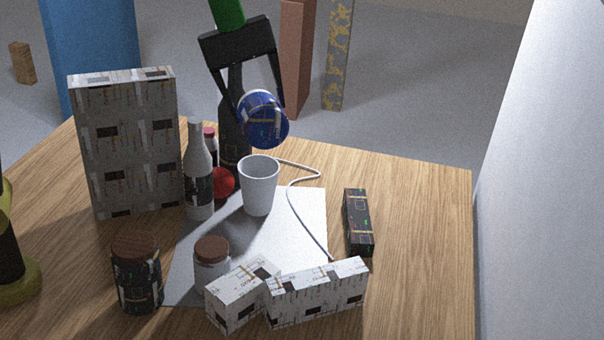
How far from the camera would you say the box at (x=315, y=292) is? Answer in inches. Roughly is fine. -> 36in
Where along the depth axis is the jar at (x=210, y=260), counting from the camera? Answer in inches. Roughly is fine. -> 37in
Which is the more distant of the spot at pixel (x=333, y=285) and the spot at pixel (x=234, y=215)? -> the spot at pixel (x=234, y=215)
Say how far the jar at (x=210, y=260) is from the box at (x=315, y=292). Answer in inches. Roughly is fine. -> 7in
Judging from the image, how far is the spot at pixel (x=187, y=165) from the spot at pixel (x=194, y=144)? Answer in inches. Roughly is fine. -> 2in
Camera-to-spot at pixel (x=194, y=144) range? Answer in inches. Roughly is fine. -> 42in
